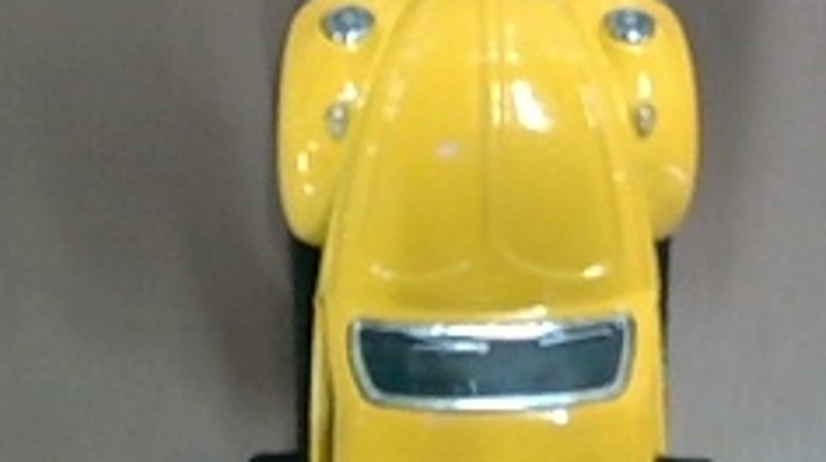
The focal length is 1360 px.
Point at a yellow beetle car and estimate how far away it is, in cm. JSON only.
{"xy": [488, 92], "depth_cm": 14.4}
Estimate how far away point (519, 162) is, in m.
0.144
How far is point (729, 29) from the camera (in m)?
0.169
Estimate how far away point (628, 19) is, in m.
0.152
